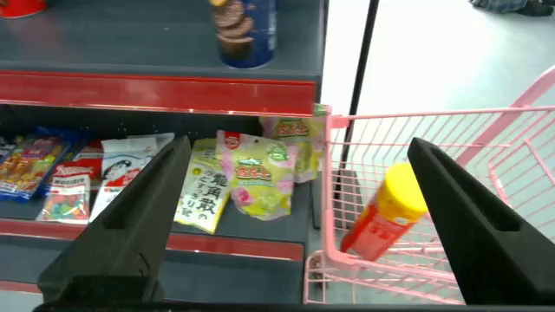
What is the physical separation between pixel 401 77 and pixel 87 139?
1.945m

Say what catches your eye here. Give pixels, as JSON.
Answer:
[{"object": "pink cart", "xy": [434, 116]}]

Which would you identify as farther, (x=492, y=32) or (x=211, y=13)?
(x=492, y=32)

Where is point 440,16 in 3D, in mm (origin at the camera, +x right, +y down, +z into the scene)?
(1496, -1280, 2572)

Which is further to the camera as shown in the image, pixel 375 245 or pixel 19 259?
pixel 19 259

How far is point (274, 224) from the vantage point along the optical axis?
0.646 meters

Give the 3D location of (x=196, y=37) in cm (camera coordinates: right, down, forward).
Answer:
(-10.6, -15.8, 37.6)

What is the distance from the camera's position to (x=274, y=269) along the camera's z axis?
96.5cm

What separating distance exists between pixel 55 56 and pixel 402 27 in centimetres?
270.5

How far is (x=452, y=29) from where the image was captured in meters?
2.434

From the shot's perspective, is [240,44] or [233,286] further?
[233,286]

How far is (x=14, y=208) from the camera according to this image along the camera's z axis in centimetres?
69.4

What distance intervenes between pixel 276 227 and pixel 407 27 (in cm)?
249.6

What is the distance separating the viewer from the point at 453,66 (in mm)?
2097

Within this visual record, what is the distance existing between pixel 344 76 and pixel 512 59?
4.404 ft

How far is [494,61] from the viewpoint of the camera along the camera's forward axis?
6.974 feet

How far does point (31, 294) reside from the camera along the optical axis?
39.67 inches

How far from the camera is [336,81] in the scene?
1.963m
